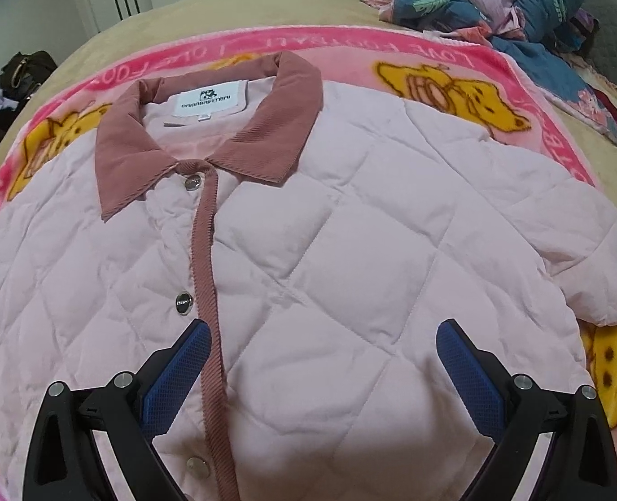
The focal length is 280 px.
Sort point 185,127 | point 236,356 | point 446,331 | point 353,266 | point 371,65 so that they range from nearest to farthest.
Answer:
point 446,331, point 236,356, point 353,266, point 185,127, point 371,65

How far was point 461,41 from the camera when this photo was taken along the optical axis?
39.6 cm

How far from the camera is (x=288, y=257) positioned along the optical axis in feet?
0.54

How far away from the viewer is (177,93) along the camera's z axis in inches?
10.02

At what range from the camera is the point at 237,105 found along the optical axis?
23.7 centimetres

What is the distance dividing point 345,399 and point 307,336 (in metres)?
0.04

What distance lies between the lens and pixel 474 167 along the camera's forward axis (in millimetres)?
186

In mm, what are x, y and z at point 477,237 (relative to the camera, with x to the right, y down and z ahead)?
(112, -8, 159)

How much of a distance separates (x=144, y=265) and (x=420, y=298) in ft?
0.58

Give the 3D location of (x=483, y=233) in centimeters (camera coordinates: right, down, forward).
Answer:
(11.7, -1.1, 15.9)

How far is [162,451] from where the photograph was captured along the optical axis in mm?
110

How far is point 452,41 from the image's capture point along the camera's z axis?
0.40 meters

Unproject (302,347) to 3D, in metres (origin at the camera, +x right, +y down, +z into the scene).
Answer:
(-0.004, 0.051, 0.141)

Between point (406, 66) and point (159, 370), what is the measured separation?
429mm

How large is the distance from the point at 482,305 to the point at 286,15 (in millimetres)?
707

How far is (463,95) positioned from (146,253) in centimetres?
39.6

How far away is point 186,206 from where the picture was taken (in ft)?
0.59

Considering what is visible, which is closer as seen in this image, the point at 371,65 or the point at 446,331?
the point at 446,331

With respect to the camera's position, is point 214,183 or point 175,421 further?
point 214,183

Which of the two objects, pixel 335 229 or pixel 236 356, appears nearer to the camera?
pixel 236 356

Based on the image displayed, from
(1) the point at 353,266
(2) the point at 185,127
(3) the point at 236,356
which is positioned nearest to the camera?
(3) the point at 236,356

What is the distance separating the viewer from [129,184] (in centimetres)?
18.6

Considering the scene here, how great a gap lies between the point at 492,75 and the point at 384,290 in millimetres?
484
